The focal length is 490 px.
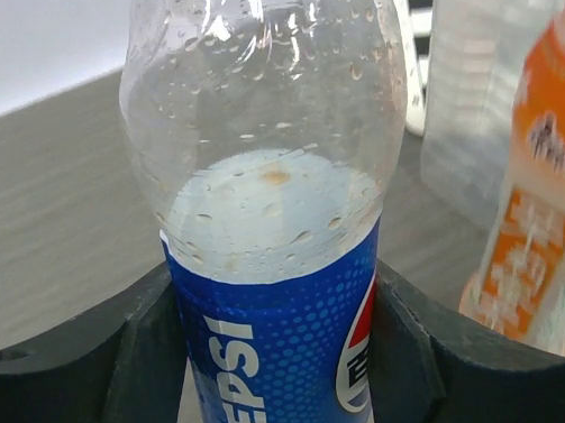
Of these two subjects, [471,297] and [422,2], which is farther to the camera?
[422,2]

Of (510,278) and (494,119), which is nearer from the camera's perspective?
(510,278)

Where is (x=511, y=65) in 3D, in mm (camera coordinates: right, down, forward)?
(98, -62, 206)

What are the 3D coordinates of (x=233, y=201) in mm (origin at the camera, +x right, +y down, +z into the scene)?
(-8, -2, 79)

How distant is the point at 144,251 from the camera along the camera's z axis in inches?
12.64

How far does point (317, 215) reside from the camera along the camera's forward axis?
80mm

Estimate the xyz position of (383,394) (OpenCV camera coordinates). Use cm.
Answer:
(2.4, 4.4, 11.6)

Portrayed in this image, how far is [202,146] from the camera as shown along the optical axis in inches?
3.06

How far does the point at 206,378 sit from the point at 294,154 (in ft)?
0.22

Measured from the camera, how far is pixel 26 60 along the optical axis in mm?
451

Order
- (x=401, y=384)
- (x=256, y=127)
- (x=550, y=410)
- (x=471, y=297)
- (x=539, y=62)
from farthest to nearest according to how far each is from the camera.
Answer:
(x=471, y=297), (x=539, y=62), (x=401, y=384), (x=256, y=127), (x=550, y=410)

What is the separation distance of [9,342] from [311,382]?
25.5cm

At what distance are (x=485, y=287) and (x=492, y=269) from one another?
1.3 centimetres

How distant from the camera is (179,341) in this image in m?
0.13

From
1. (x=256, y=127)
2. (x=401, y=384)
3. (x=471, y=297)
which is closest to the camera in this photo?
(x=256, y=127)

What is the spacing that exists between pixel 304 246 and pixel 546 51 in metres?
0.08

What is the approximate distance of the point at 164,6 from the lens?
3.04 inches

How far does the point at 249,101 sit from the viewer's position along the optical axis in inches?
2.91

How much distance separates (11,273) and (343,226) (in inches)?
12.32

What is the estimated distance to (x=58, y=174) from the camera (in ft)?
1.26

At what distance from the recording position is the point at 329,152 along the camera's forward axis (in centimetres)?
7.6

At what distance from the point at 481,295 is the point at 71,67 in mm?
434

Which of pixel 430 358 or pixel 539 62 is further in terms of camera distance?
pixel 539 62
